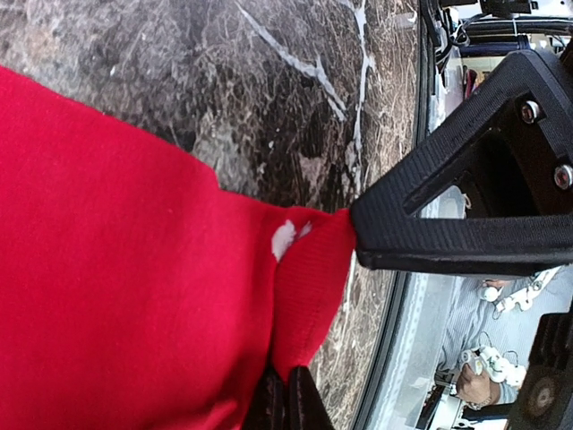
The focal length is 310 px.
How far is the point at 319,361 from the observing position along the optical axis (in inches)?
5.22

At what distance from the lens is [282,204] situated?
102 mm

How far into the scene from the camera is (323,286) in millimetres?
88

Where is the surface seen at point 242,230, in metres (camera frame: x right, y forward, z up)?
(-0.010, 0.081, -0.004)

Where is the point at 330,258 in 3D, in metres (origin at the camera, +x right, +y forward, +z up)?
(0.015, 0.088, -0.012)

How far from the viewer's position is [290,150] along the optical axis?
10.3cm

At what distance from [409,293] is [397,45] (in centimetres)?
20.5

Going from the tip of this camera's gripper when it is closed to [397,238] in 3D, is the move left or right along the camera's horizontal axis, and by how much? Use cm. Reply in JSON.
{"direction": "right", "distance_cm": 3.0}

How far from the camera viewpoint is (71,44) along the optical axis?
0.04 meters

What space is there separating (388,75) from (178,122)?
161 mm

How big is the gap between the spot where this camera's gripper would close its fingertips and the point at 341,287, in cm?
3.5

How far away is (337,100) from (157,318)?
111 mm

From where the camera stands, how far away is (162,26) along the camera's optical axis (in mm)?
61

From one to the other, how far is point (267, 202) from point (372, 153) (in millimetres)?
89

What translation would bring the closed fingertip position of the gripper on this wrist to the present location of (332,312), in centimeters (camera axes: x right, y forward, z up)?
(1.5, 0.1, 2.2)

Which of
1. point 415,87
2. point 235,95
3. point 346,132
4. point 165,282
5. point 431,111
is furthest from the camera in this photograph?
point 431,111

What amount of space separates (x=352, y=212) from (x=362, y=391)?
0.17 metres

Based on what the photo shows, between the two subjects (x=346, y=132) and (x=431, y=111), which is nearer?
(x=346, y=132)

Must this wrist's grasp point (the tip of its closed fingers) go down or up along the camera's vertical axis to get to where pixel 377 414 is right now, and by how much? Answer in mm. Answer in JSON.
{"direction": "down", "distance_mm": 124}

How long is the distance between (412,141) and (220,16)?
196 mm

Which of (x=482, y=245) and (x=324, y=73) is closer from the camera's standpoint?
(x=482, y=245)

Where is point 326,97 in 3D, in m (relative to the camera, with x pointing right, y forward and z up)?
(0.019, 0.119, 0.049)

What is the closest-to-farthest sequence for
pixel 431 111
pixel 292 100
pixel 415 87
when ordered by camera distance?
pixel 292 100, pixel 415 87, pixel 431 111

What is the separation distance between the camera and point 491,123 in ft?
0.25

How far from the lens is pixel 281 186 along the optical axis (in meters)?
0.10

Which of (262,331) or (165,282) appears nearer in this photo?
(165,282)

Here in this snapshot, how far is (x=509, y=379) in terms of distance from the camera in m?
0.67
